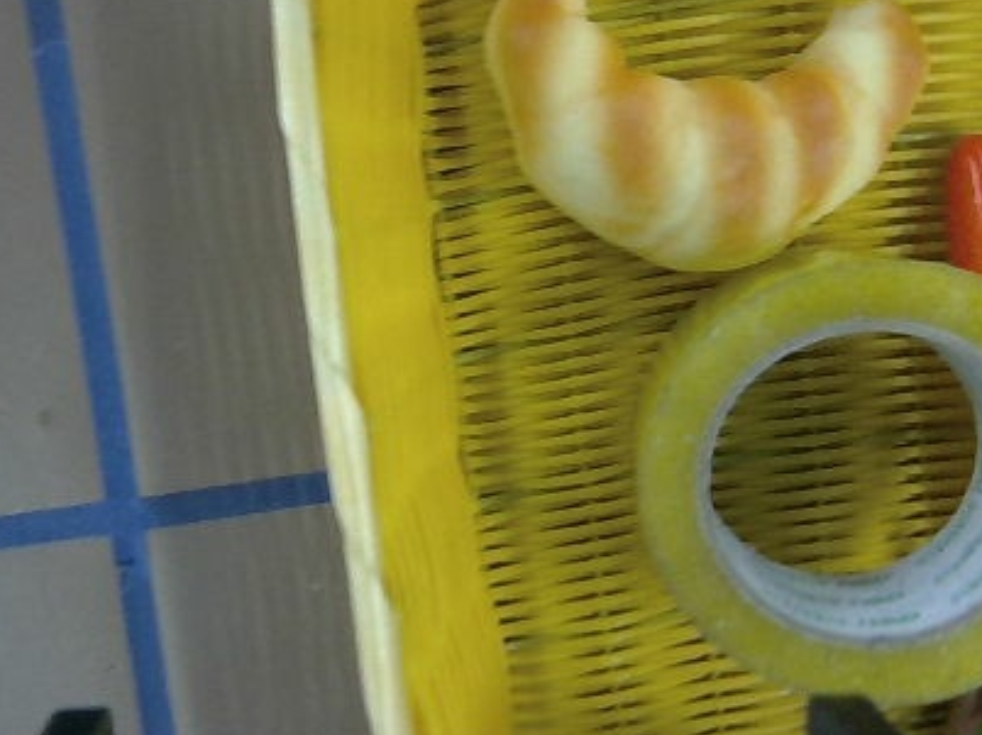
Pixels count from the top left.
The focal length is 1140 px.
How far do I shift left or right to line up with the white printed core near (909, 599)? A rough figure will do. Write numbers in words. Right by thirteen centimetres.
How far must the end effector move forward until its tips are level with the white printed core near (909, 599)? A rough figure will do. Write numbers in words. Thirteen centimetres.
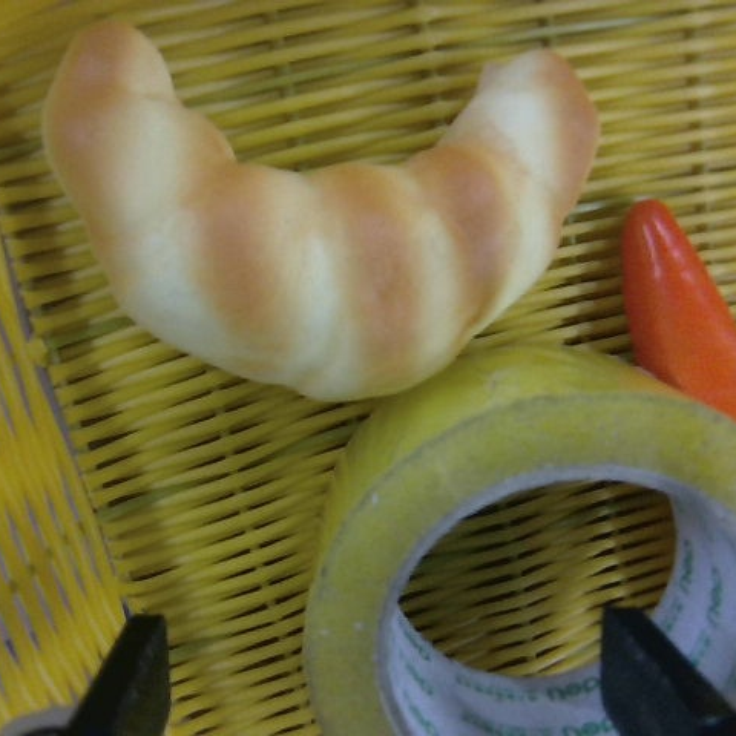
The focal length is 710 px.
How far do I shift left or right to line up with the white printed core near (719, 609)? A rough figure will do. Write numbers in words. Right by eight centimetres.
